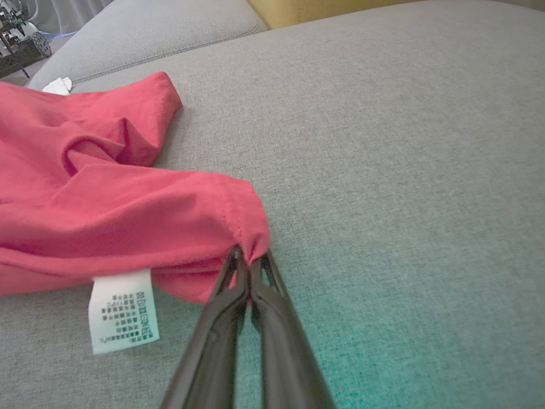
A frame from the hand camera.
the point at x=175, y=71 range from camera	11.8 inches
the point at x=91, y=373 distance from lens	4.6 inches
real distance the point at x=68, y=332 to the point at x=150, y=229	2.7 inches
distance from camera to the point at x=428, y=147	6.9 inches
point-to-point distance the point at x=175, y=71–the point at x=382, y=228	10.7 inches
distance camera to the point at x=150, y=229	4.6 inches
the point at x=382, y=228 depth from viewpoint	5.7 inches
